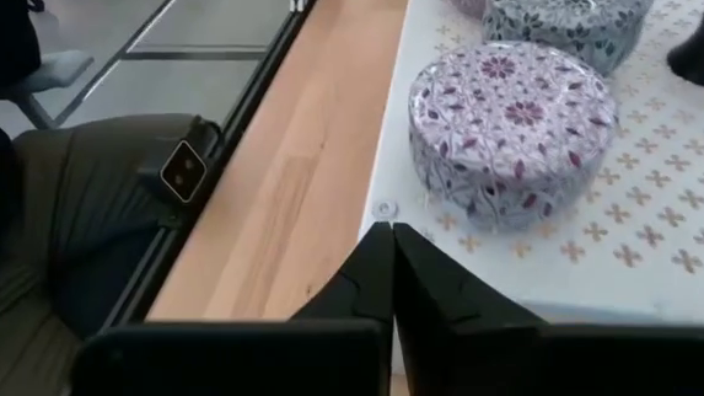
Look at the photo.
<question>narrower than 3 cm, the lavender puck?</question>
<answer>No</answer>
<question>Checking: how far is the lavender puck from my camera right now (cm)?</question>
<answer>11.5 cm</answer>
